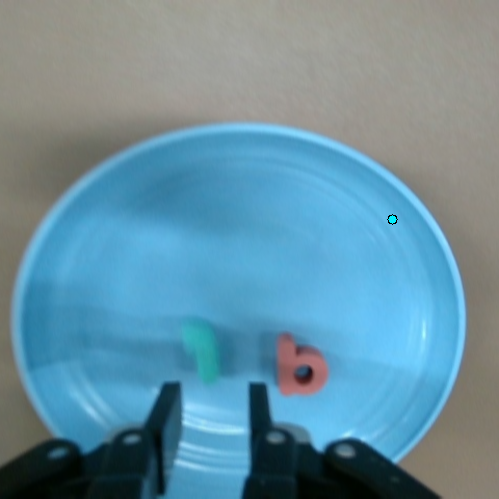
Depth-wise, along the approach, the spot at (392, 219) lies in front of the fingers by 1.5cm.
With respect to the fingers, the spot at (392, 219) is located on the right.
